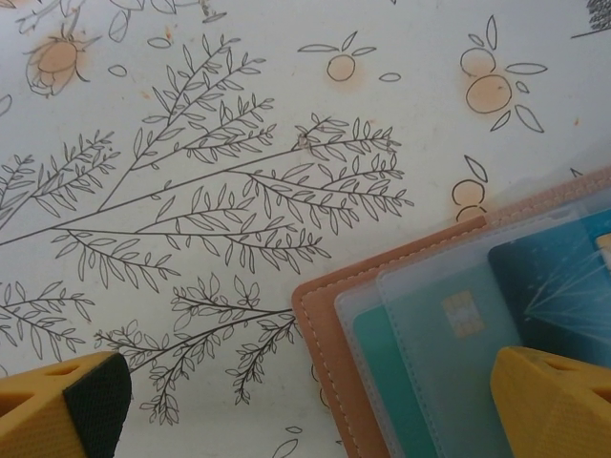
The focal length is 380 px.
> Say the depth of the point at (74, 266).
115 millimeters
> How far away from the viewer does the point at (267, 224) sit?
111 millimeters
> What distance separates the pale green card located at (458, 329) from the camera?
96 millimeters
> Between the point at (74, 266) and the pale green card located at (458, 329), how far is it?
112 millimeters
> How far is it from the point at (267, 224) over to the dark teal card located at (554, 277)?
75 millimeters
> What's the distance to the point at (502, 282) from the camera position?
95 millimeters
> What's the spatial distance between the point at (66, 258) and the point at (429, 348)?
109 millimeters
